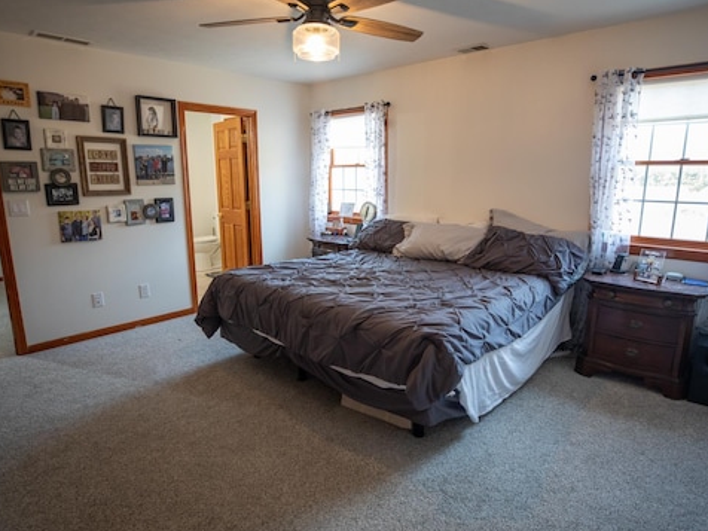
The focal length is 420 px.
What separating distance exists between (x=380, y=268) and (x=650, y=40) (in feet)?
8.08

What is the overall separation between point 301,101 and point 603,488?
183 inches

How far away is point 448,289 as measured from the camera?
2.75m

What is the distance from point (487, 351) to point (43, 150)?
363 centimetres

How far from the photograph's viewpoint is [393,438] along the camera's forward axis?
2299 mm

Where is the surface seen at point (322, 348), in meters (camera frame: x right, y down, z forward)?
(-0.18, 0.46, 2.36)

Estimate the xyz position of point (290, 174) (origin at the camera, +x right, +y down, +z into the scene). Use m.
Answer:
(-0.77, -1.10, 5.10)

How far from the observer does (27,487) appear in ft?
6.36

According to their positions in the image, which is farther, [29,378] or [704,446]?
[29,378]

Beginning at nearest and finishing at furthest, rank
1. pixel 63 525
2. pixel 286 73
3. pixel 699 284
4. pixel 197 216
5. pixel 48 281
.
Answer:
pixel 63 525
pixel 699 284
pixel 48 281
pixel 286 73
pixel 197 216

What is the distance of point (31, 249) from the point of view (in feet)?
11.1

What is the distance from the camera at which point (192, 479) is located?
1995 millimetres

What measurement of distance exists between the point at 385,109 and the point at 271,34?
1.52 metres

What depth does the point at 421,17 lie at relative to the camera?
2.83 m

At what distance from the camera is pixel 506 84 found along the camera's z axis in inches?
142

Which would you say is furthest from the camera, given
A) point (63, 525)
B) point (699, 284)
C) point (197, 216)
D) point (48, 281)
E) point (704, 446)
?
point (197, 216)

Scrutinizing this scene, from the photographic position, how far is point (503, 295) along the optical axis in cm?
257

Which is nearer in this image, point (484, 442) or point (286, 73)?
point (484, 442)

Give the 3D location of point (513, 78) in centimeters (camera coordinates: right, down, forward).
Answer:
(134, -157, 356)

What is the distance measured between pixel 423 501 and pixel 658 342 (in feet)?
6.47

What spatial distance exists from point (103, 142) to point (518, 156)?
3577mm

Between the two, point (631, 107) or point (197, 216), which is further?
point (197, 216)

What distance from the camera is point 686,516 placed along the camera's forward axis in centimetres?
178
